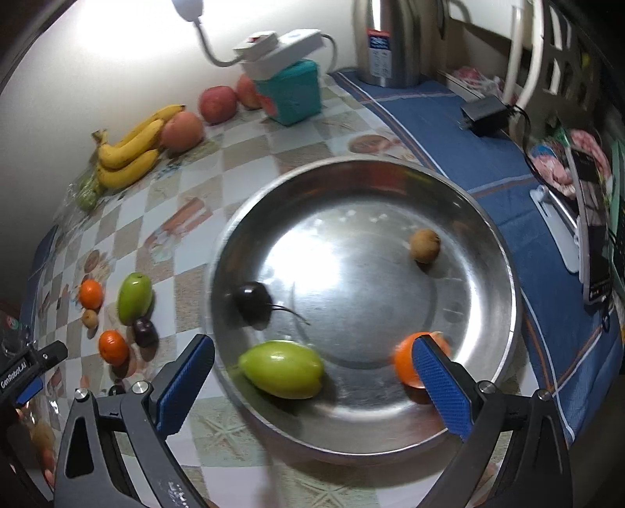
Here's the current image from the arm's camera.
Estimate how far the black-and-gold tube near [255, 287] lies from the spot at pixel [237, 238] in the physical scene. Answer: Not in this picture
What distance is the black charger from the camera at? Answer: Approximately 0.210 metres
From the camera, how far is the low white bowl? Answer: No low white bowl visible
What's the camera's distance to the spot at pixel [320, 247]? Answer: Approximately 0.202 metres
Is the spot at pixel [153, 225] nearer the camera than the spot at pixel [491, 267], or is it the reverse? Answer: The spot at pixel [491, 267]
